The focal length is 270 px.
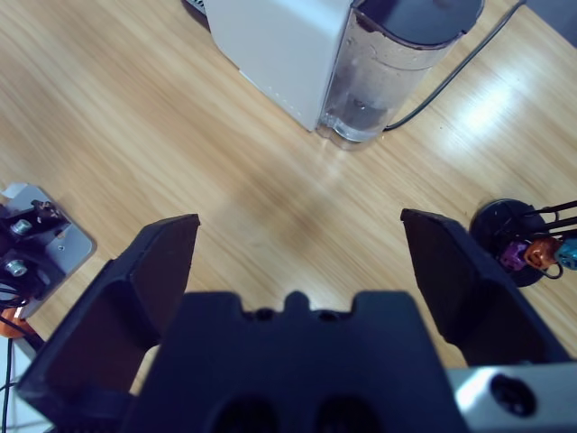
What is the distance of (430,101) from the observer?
35.8cm

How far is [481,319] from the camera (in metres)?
0.079

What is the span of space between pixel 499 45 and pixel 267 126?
37.3cm

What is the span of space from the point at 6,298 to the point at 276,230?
0.273m

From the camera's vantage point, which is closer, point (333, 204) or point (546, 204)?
point (333, 204)

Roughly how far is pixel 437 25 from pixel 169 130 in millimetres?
290

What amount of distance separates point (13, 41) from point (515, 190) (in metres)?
0.695

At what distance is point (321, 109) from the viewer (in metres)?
0.294

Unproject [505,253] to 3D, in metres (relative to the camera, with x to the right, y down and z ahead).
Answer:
(0.238, 0.027, 0.302)

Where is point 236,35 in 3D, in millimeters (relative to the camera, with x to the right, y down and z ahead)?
(-64, -209, 288)

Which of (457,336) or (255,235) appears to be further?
(255,235)

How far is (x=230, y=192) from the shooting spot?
0.319 metres

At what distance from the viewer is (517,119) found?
36.9 centimetres

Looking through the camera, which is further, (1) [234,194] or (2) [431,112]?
(2) [431,112]

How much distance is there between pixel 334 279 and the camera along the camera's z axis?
31.3 centimetres

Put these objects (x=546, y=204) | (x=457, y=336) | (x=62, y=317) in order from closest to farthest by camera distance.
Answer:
(x=457, y=336) → (x=62, y=317) → (x=546, y=204)

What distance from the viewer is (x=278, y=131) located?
337 mm

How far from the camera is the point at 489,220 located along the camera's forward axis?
33.1 cm

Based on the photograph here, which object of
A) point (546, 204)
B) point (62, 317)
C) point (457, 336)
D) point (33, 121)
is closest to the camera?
point (457, 336)

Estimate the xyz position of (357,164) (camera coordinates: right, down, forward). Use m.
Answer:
(0.078, -0.082, 0.338)

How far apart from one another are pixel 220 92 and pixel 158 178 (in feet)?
0.437

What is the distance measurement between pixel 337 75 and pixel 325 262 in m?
0.192

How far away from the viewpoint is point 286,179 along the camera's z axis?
1.073ft
